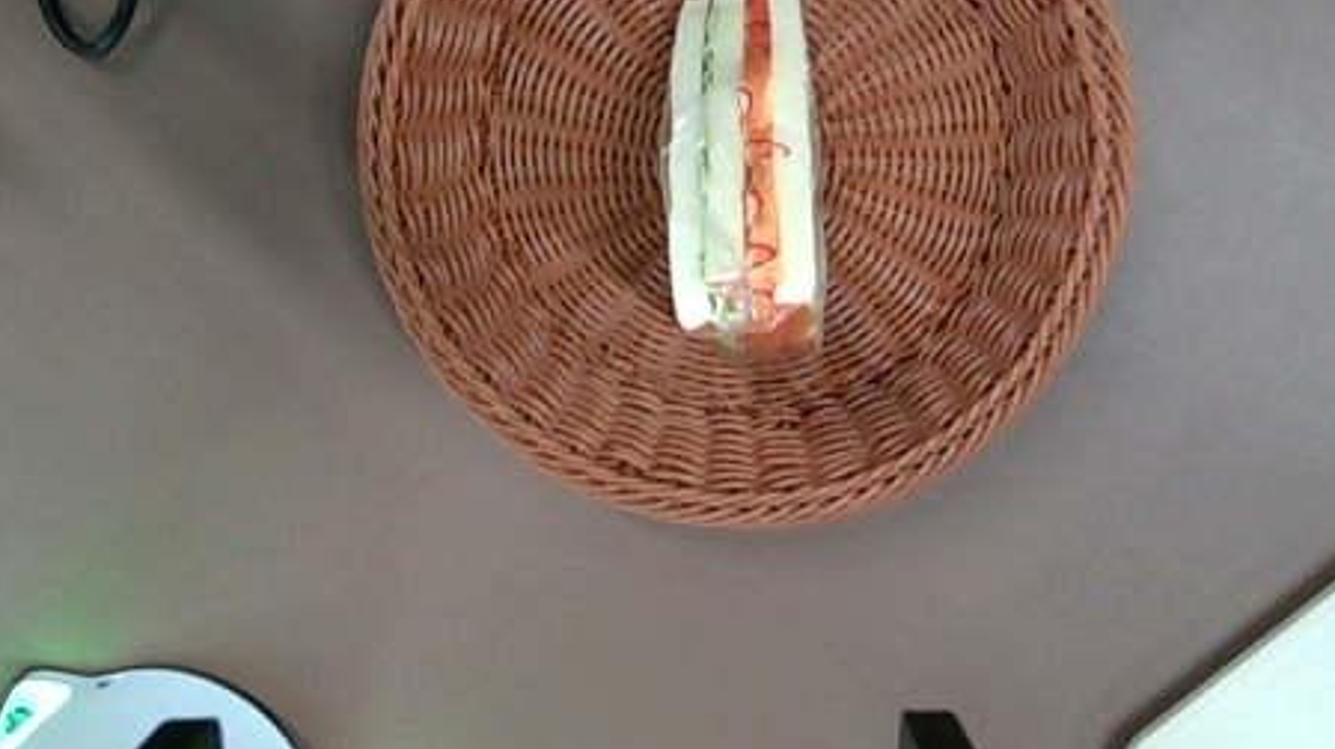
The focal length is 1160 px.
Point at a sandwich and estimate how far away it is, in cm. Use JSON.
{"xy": [741, 156], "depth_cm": 40.1}
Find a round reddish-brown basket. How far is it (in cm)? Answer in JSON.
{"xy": [970, 334], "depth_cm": 47.7}
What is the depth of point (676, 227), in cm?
39.4
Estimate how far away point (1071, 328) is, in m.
0.442
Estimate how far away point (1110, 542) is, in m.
0.521
